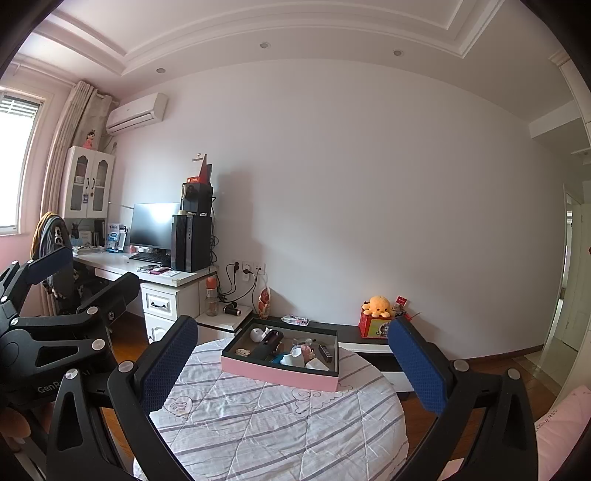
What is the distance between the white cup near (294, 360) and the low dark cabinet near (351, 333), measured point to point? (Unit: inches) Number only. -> 41.4
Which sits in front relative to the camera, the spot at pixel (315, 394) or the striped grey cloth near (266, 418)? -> striped grey cloth near (266, 418)
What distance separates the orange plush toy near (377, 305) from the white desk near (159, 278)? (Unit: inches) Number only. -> 53.0
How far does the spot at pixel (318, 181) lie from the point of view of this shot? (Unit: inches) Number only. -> 60.7
